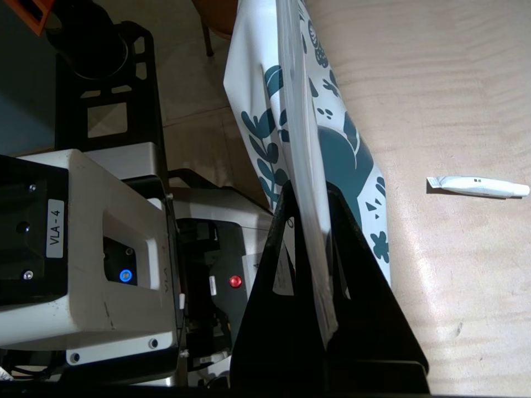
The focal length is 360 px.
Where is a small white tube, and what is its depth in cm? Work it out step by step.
Position in the image: (470, 186)
Edges: (427, 180), (529, 192)
Apparent span = √((529 − 427)² + (192 − 180)²) = 103 px
Physical span ≈ 7.5 cm
Depth = focal length × physical span / apparent span = 360 × 7.5 / 103 = 26.2 cm
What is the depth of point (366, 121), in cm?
30.9
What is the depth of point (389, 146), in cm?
30.0
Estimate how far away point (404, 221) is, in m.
0.28
